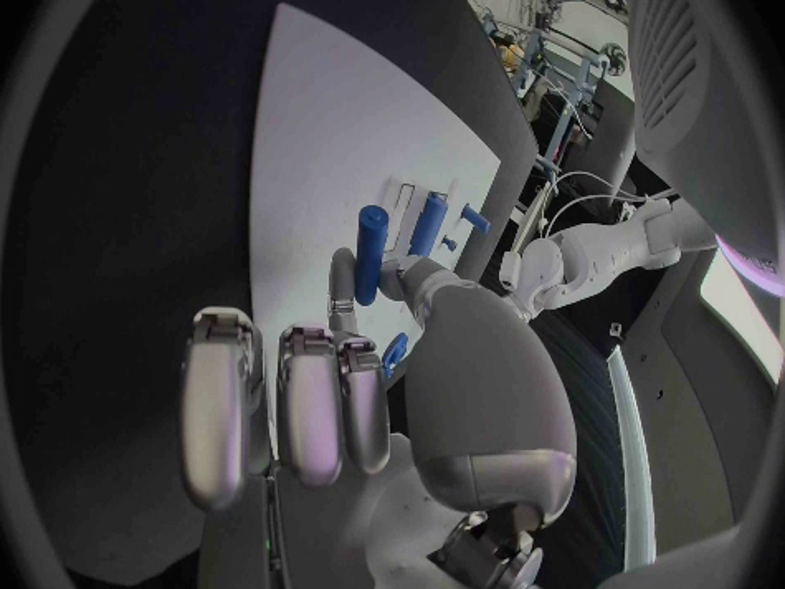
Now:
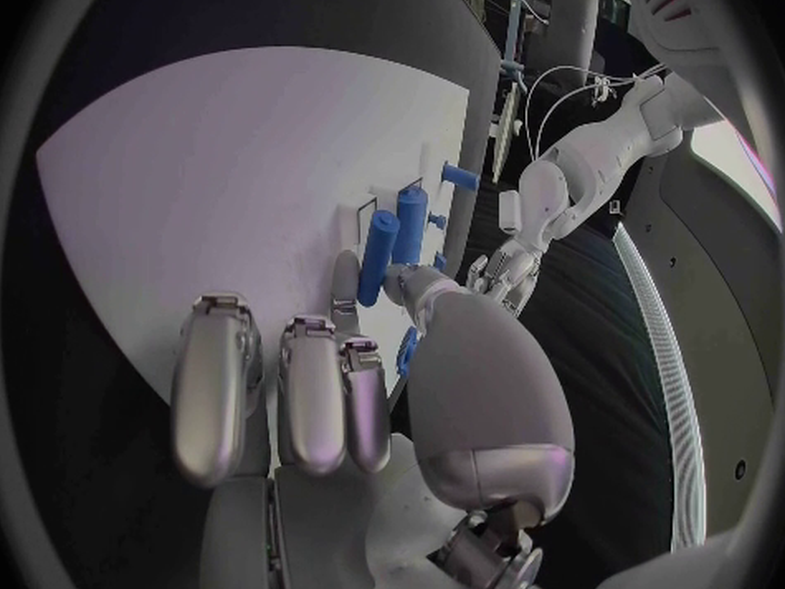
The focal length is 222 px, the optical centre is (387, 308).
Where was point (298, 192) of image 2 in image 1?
[372, 150]
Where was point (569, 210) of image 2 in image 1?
[561, 286]
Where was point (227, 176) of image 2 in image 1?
[345, 110]
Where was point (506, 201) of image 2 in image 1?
[509, 258]
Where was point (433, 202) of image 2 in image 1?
[450, 229]
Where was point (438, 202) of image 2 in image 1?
[454, 231]
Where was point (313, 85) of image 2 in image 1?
[400, 95]
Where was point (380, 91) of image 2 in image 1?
[435, 123]
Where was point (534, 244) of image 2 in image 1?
[526, 305]
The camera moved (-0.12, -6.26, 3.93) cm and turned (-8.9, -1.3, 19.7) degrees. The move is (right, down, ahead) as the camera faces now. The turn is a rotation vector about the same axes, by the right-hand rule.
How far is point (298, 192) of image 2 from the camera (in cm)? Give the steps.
Same point in image 1: (372, 150)
Lens distortion: too large to triangulate
Depth ≈ 9.3 cm
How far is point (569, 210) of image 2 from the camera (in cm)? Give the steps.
Same point in image 1: (561, 286)
Lens distortion: too large to triangulate
Depth ≈ 27.9 cm
